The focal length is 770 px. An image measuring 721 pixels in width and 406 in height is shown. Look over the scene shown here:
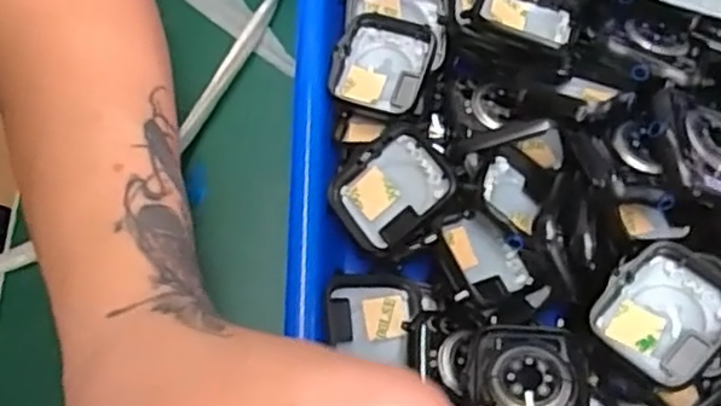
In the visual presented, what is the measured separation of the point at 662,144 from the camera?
26.1 centimetres

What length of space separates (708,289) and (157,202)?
17.7cm

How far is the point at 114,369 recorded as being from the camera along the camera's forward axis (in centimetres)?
18.0

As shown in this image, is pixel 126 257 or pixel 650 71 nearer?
pixel 126 257

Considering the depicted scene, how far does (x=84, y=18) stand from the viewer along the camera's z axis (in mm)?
253

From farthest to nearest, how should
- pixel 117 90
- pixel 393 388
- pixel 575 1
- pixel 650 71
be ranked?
pixel 575 1 > pixel 650 71 > pixel 117 90 > pixel 393 388

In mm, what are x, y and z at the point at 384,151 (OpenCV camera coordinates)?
(9, -19, 290)

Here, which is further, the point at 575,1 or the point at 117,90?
the point at 575,1

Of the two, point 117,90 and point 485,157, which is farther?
point 485,157

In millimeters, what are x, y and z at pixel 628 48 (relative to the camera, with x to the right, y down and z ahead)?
(99, -57, 283)

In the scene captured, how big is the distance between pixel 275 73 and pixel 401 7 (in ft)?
0.212

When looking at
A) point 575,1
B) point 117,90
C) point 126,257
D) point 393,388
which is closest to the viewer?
point 393,388

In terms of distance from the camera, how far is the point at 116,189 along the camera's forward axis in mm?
218

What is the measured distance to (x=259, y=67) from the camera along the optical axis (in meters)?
0.349

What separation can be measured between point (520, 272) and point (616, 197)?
0.152 ft

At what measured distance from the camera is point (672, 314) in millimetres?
253

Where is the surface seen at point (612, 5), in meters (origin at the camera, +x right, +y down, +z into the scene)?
(0.100, -0.078, 0.304)

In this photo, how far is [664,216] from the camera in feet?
0.900

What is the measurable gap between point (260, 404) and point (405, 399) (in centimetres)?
3.1

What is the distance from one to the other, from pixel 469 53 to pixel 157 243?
0.172 m

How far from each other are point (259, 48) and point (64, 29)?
0.356 feet

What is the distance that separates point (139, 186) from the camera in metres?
0.219

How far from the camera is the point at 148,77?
25.3 centimetres
